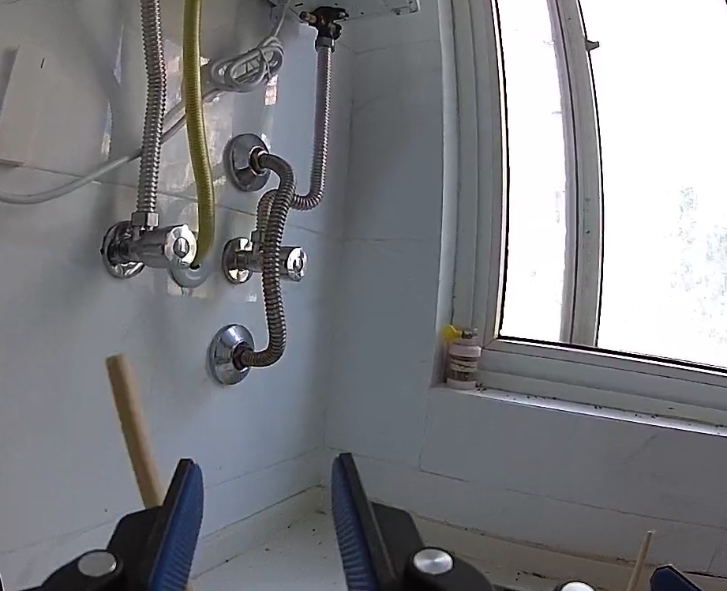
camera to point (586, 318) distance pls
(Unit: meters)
0.647

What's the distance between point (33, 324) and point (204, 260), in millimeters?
175

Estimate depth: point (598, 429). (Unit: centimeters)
52.7

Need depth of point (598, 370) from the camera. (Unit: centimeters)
59.5

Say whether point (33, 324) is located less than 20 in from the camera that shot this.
yes

